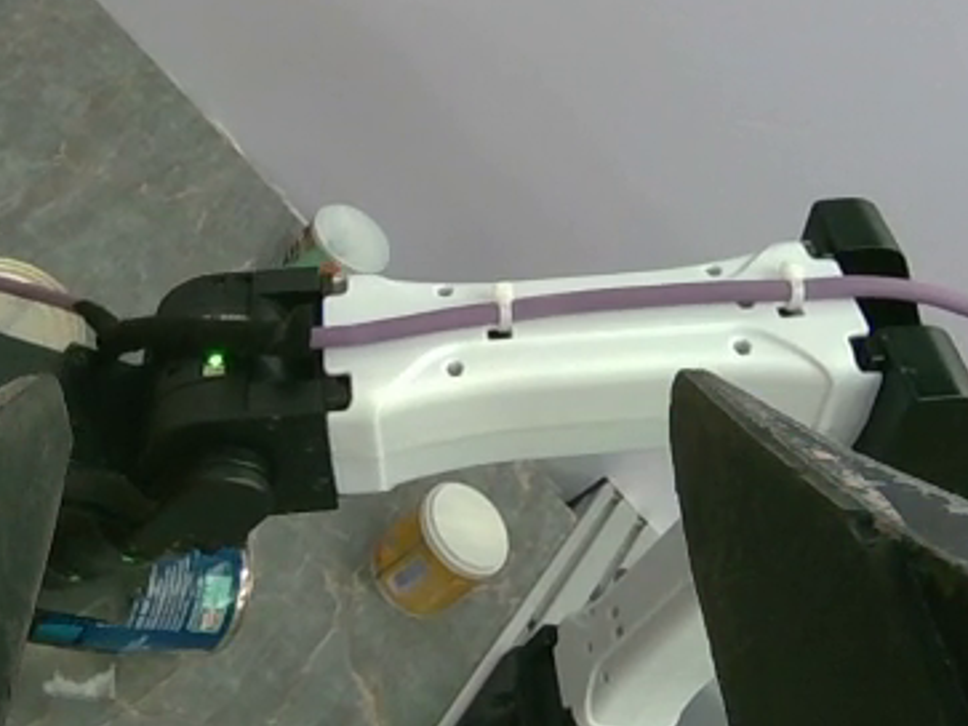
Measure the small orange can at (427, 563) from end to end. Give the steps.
Real span ≈ 9.3 cm
Endpoints: (387, 599), (491, 508)
Span in the image = √((491 − 387)² + (599 − 508)²) = 138 px
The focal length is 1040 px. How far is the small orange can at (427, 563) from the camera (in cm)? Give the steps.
Distance = focal length × real span / span in the image = 1040 × 9.3 / 138 = 70.1 cm
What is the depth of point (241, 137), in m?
0.978
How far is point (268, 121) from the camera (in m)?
0.960
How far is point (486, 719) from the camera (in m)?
0.618
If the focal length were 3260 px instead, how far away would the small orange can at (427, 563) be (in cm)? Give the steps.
Distance = focal length × real span / span in the image = 3260 × 9.3 / 138 = 219.7 cm
